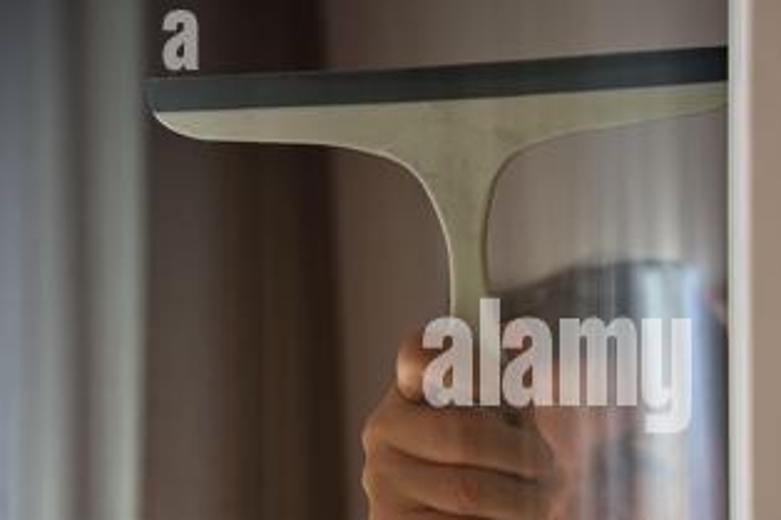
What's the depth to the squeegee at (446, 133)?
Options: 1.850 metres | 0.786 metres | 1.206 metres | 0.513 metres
0.786 metres
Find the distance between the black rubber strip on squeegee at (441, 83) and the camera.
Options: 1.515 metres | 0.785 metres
0.785 metres
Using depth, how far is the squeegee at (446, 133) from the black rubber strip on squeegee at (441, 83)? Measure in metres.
0.020 metres
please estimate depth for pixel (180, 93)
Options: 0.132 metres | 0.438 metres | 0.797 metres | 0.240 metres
0.797 metres
